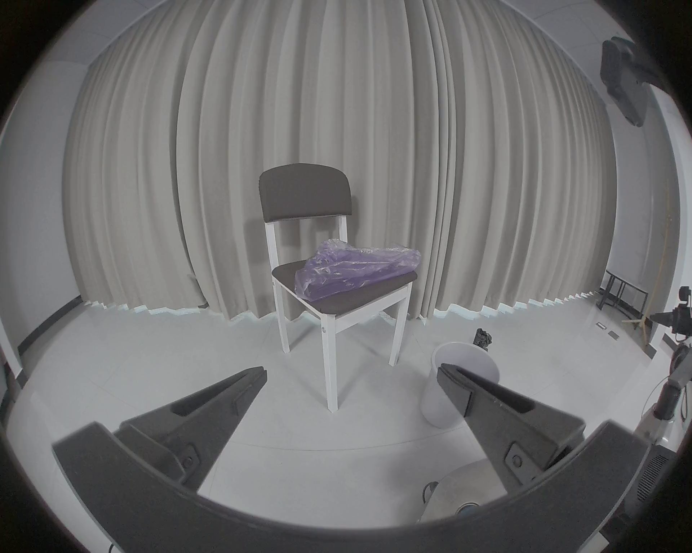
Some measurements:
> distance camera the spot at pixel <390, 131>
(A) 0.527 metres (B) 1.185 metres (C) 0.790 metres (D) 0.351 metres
C
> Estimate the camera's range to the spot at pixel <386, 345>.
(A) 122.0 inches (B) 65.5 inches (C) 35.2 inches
C
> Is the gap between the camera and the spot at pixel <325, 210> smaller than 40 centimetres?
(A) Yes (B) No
B
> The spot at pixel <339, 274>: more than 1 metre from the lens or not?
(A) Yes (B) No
B
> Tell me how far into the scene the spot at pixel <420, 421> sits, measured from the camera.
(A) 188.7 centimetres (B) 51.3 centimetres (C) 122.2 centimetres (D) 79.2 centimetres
B
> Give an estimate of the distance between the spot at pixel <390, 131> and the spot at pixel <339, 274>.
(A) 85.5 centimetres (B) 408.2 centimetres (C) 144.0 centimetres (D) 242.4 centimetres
A
